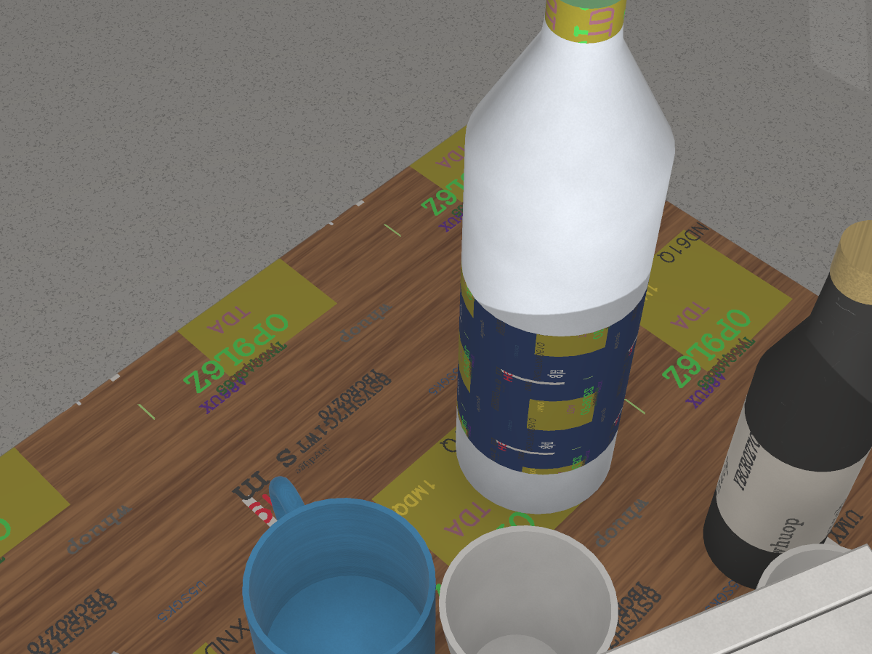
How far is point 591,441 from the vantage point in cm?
64.5

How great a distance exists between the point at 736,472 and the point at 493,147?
8.29 inches

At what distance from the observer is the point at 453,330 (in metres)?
0.767

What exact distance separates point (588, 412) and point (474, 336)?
70 mm

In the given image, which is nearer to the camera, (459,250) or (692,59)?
(459,250)

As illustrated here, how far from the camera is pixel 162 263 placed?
5.410 ft

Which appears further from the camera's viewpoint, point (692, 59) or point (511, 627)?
point (692, 59)

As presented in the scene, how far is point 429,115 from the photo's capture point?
1.829m

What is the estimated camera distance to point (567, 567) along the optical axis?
59.0cm

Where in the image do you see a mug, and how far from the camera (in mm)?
[338,580], 658 mm

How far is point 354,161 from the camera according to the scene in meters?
1.769

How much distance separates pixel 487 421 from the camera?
639mm

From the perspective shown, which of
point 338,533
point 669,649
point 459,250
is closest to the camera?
point 669,649

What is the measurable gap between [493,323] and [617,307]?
0.185 feet

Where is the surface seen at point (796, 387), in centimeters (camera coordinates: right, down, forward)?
(15.5, 2.6, 54.7)

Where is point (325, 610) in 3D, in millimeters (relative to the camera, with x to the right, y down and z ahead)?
(-56, 144, 648)

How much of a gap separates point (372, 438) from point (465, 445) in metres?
0.064

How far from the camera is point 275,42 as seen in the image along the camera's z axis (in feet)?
6.331
